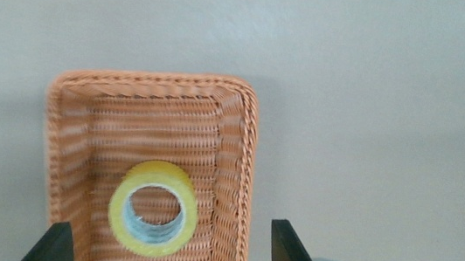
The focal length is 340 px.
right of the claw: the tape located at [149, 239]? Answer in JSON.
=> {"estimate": false}
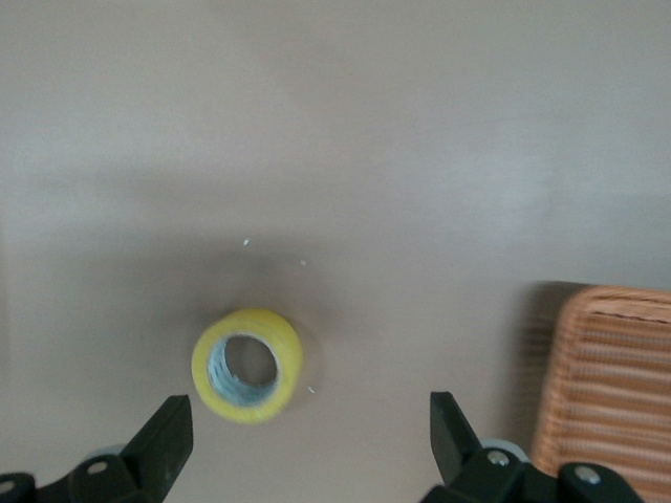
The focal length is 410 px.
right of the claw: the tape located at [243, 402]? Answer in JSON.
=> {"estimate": false}
